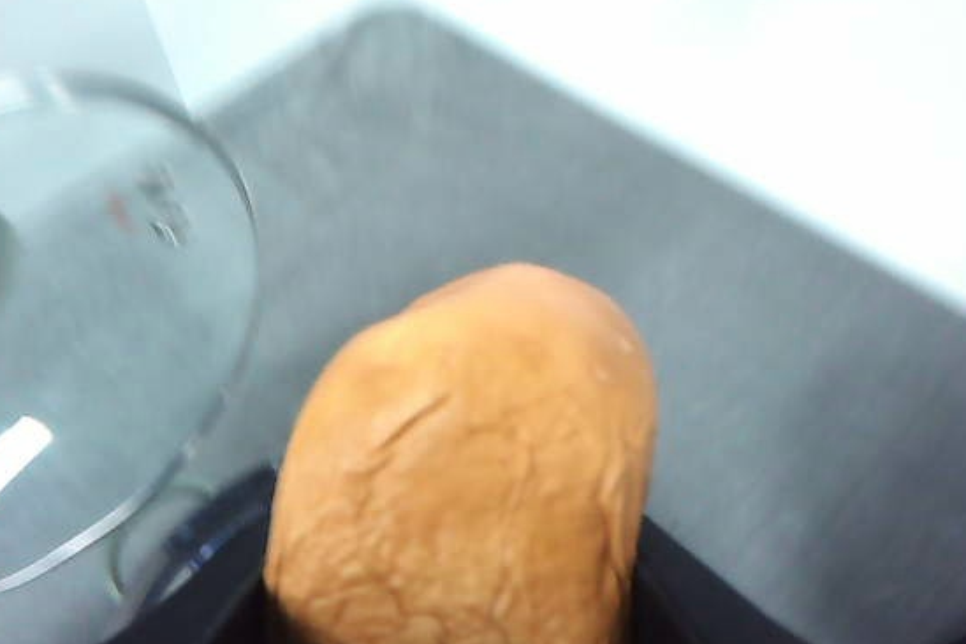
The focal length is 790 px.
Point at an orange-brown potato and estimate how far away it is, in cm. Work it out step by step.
Position in the image: (460, 495)
Edges: (277, 495), (634, 546)
Size in pixels = √((634 − 277)² + (546 − 495)²) = 361 px
Real size ≈ 4.2 cm
Distance = focal length × real size ÷ size in pixels = 790 × 4.2 ÷ 361 = 9.2 cm
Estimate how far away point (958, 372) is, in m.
0.58
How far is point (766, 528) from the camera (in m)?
0.52
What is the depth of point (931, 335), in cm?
59.5
